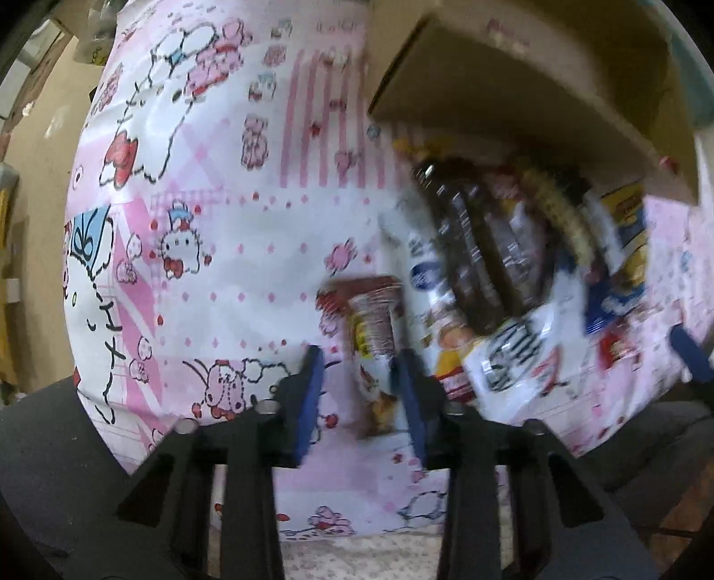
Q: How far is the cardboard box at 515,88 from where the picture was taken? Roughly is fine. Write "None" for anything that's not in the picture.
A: Its depth is about 7 cm.
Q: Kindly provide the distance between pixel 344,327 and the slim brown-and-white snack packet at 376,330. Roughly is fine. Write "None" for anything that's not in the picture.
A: My estimate is 2 cm.
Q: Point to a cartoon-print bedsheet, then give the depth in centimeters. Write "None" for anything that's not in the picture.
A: 214,249, 12 cm
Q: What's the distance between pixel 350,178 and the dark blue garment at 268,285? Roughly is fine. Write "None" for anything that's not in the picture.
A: None
